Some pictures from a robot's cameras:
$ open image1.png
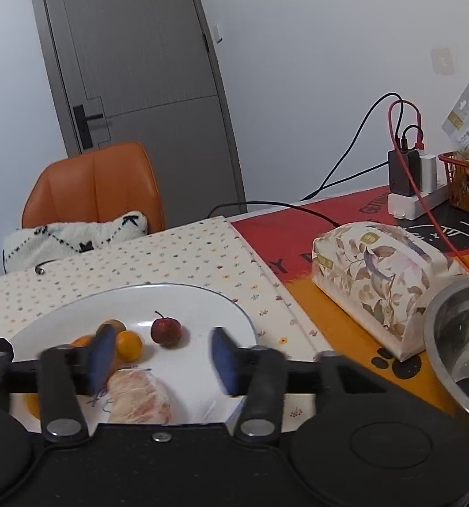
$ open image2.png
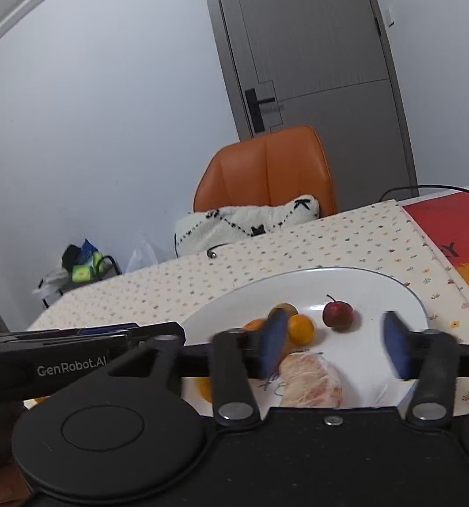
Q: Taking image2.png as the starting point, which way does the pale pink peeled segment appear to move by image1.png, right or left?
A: left
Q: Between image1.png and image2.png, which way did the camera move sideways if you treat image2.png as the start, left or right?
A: right
